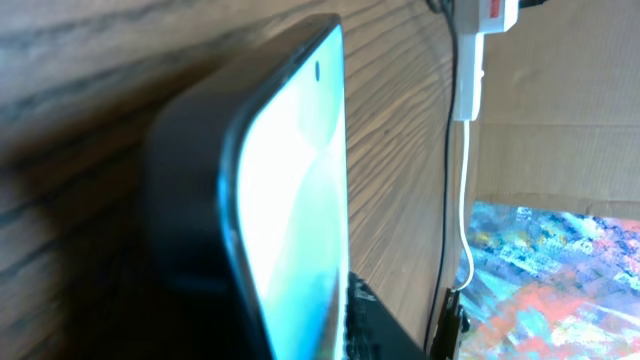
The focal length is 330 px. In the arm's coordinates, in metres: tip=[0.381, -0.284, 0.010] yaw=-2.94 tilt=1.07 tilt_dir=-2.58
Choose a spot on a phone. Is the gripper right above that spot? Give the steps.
Phone: pixel (230, 276)
Going straight down, the gripper lands at: (261, 278)
Gap right in the picture ~ -0.045 m
Gap up in the picture ~ 0.025 m
Picture right, in the arm's axes = (cos(yaw), sin(yaw)) = (cos(-2.94), sin(-2.94)) = (-0.980, -0.200)
Picture up, in the arm's axes = (-sin(yaw), cos(yaw)) = (0.200, -0.980)
Move = gap right * picture right + gap up * picture up = -0.045 * (-0.980, -0.200) + 0.025 * (0.200, -0.980) = (0.049, -0.016) m
Goal = tip + move = (0.381, -0.284) + (0.049, -0.016) = (0.430, -0.300) m
Length of the move = sqrt(0.049**2 + (-0.016)**2) = 0.052 m
Lined up (within 0.02 m)? 0.052 >= 0.02, so no
